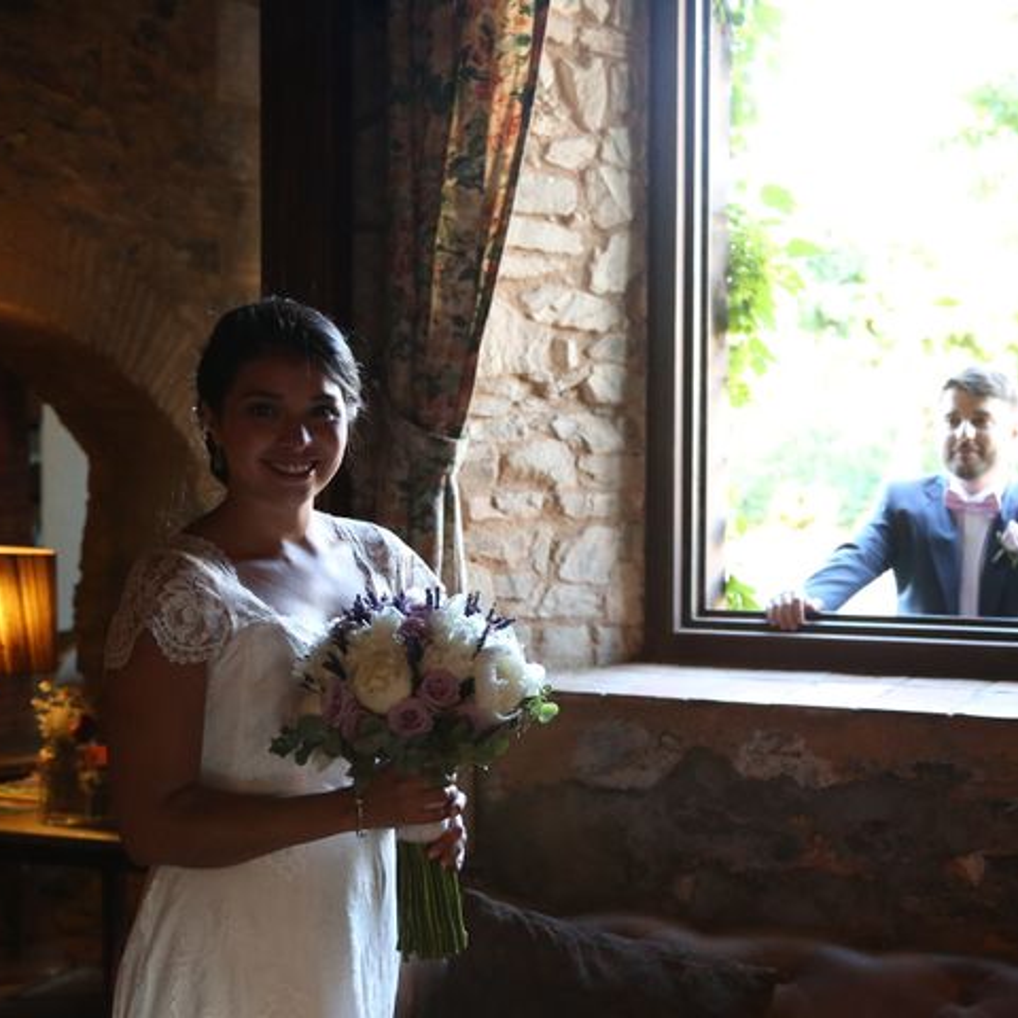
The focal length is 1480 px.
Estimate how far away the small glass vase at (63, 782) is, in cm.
442.2
